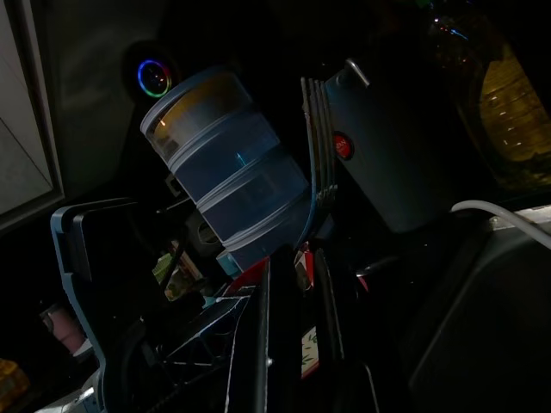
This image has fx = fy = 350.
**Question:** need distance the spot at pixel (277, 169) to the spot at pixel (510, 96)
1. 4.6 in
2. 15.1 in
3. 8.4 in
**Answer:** 2

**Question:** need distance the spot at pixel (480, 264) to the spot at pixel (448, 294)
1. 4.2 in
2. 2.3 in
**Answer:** 2

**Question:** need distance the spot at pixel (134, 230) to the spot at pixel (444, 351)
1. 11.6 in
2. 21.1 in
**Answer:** 1

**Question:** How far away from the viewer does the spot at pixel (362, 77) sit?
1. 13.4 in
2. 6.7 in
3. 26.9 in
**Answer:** 1

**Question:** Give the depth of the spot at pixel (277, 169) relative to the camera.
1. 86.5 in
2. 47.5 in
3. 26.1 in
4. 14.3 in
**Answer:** 3

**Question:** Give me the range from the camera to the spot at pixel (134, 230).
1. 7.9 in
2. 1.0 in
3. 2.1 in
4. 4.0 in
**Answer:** 1

